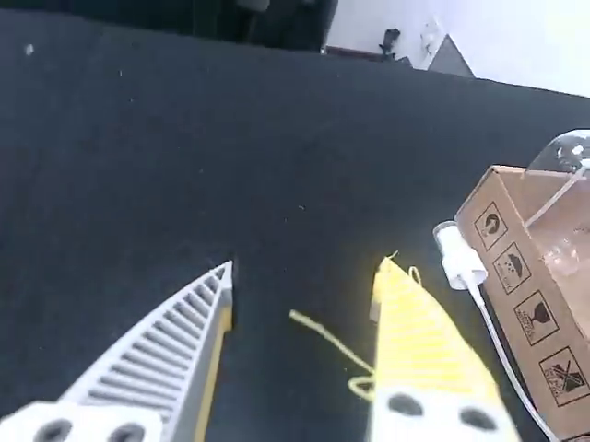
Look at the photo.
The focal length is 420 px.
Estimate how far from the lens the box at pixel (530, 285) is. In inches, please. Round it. 9
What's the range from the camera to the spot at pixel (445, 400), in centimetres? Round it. 8
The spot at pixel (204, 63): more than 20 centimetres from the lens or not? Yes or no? Yes.
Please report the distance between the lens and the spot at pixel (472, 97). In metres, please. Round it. 0.41
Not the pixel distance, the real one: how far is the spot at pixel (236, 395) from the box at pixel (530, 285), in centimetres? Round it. 16
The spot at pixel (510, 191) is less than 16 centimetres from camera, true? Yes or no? No.
